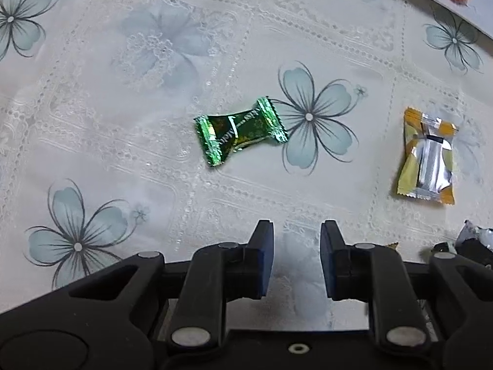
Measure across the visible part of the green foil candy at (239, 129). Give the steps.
True size ≈ 5.6 cm
Opposite edges: (201, 143), (278, 116)
Size in the image = √((278 - 201)² + (143 - 116)²) = 82 px
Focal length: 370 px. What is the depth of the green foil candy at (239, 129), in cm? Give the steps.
Depth = focal length × true size / size in the image = 370 × 5.6 / 82 = 25.3 cm
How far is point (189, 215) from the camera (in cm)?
22.4
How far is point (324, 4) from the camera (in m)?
0.29
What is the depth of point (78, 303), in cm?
6.3
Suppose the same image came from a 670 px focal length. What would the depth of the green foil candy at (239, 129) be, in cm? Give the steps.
Depth = focal length × true size / size in the image = 670 × 5.6 / 82 = 45.8 cm
